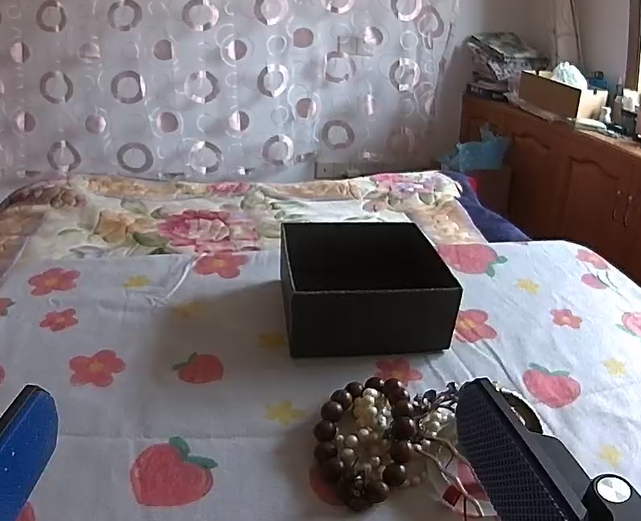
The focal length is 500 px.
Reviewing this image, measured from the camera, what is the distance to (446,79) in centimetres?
225.6

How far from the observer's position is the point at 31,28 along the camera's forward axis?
5.516 feet

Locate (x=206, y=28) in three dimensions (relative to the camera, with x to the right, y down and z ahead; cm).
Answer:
(-46.1, -98.4, 190.1)

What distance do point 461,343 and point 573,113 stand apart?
1.666 meters

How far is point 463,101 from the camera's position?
2.309 metres

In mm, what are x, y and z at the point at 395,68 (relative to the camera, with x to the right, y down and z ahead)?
(364, -877, 2164)

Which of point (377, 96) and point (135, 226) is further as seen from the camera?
point (377, 96)

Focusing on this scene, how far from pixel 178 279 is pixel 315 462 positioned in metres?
0.246

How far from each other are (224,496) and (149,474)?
4.6 centimetres

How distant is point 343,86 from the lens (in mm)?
2159

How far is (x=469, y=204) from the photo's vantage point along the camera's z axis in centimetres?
142.7

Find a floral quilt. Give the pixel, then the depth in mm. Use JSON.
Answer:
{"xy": [226, 207], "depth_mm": 1357}

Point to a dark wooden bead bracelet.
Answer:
[360,445]

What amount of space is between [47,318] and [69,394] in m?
0.107

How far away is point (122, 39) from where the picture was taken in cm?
182.4

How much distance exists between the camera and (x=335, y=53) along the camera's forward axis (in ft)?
6.841

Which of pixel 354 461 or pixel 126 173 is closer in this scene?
pixel 354 461

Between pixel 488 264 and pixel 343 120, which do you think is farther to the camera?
pixel 343 120

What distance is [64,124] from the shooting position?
1.909 meters
